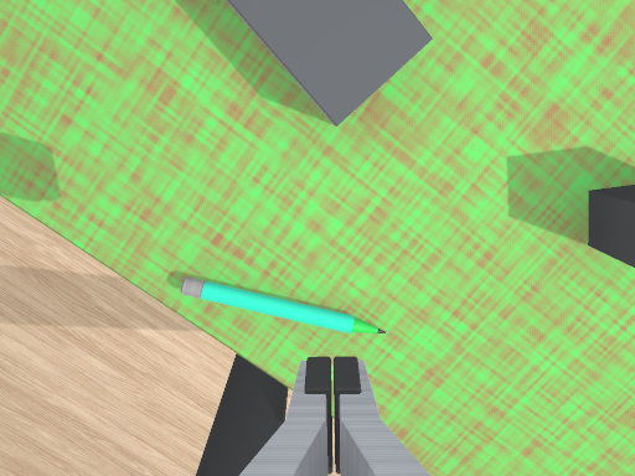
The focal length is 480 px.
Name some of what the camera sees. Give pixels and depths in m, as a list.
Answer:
- pen [275,306]: 0.252 m

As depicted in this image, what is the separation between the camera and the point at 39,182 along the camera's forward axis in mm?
244

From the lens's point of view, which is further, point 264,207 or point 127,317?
point 127,317

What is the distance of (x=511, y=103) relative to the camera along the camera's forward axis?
0.236 meters

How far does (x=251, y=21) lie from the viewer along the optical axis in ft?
0.635

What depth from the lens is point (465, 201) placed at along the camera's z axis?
0.812 feet

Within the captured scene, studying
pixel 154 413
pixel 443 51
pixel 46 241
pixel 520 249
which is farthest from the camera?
pixel 154 413

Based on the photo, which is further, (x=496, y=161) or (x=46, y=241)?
(x=46, y=241)

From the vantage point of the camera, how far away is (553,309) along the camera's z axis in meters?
0.263

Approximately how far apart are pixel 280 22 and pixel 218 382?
0.912m

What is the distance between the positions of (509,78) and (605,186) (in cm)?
7.6

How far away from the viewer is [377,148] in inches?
9.48

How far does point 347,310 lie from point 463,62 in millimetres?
139

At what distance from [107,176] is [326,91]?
12.3 centimetres

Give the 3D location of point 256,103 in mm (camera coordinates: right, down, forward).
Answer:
(-30, -66, 235)

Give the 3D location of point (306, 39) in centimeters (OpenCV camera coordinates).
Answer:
(-0.4, -8.1, 19.5)

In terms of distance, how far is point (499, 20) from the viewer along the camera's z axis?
8.90 inches

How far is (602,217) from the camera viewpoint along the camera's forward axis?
237 mm
